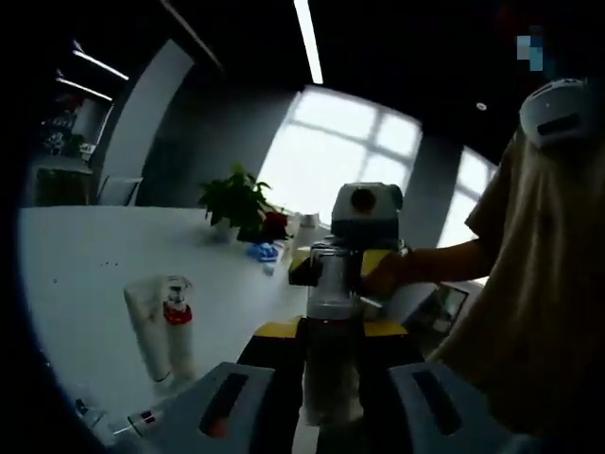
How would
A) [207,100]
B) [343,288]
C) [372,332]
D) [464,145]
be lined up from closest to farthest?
[372,332]
[343,288]
[464,145]
[207,100]

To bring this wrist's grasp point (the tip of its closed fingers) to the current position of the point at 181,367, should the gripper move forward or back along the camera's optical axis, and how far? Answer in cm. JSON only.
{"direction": "forward", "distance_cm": 5.8}

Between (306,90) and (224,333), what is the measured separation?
9.180ft

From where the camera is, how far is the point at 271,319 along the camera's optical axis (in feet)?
1.530

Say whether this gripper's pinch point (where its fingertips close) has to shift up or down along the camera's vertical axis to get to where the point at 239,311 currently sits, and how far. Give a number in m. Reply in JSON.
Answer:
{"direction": "down", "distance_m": 0.146}

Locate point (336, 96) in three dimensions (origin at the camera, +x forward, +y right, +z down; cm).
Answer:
(216.9, 16.7, -175.7)

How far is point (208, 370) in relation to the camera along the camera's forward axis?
0.230 m

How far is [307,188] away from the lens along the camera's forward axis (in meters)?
2.295

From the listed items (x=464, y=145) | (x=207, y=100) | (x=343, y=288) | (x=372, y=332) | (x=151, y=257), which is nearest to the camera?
(x=372, y=332)

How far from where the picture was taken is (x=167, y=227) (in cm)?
72.8

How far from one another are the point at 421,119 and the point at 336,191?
4.882ft

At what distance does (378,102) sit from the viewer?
6.899 feet

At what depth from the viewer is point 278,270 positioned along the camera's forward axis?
0.833 metres

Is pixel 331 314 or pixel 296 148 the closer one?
pixel 331 314

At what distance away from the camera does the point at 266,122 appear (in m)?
2.214

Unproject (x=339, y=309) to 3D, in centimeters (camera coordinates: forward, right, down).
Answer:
(10.5, 0.9, 4.3)

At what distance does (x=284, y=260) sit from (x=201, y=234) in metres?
0.444

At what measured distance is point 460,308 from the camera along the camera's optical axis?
1.806 meters

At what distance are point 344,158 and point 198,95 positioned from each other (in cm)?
263.2

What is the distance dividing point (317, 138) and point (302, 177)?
519mm

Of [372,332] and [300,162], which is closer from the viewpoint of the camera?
[372,332]

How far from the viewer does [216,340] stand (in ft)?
1.016

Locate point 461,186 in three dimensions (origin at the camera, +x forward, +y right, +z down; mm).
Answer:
(2072, 1774, -584)

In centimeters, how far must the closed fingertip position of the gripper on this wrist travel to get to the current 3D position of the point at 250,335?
33.9

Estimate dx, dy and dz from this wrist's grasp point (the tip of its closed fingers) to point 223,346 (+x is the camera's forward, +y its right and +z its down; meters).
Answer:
(0.178, -0.188, 0.167)

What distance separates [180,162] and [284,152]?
160.4 cm
